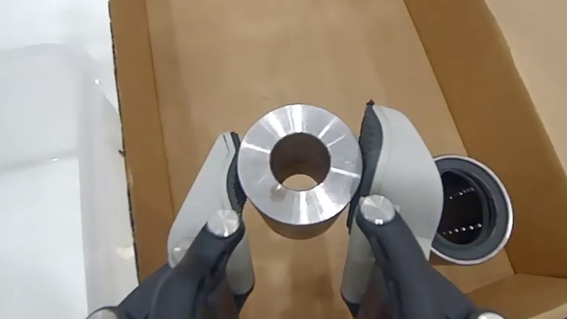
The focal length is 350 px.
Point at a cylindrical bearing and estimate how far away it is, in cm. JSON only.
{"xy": [329, 147], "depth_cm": 11.1}
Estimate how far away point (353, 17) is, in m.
0.27
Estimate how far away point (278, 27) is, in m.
0.26
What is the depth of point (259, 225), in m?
0.21
